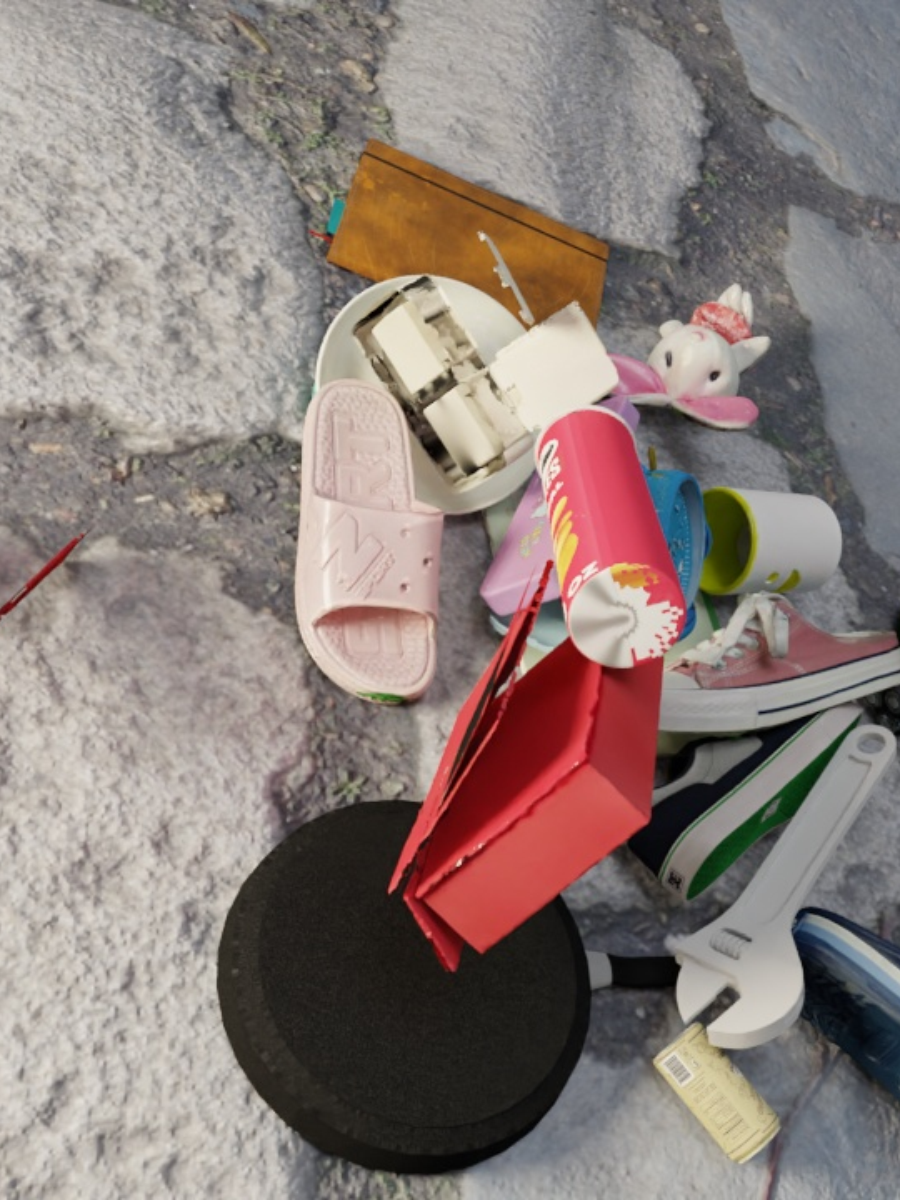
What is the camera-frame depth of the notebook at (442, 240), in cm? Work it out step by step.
Opposite edges: (345, 198), (602, 300)
Physical size across the view ≈ 23.8 cm
Size in pixels = √((602 − 345)² + (300 − 198)²) = 277 px
Focal length ≈ 1530 px
Depth = focal length × physical size / size in pixels = 1530 × 23.8 / 277 = 131.5 cm
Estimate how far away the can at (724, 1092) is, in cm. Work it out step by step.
Opposite edges: (673, 1040), (763, 1150)
Physical size across the view ≈ 8.7 cm
Size in pixels = √((763 − 673)² + (1150 − 1040)²) = 142 px
Depth = focal length × physical size / size in pixels = 1530 × 8.7 / 142 = 93.7 cm
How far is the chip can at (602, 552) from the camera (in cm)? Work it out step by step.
Opposite edges: (567, 412), (640, 664)
Physical size across the view ≈ 16.0 cm
Size in pixels = √((640 − 567)² + (664 − 412)²) = 262 px
Depth = focal length × physical size / size in pixels = 1530 × 16.0 / 262 = 93.4 cm
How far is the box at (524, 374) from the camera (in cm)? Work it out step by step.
Opposite edges: (411, 422), (577, 303)
Physical size across the view ≈ 13.9 cm
Size in pixels = √((577 − 411)² + (422 − 303)²) = 204 px
Depth = focal length × physical size / size in pixels = 1530 × 13.9 / 204 = 104.2 cm
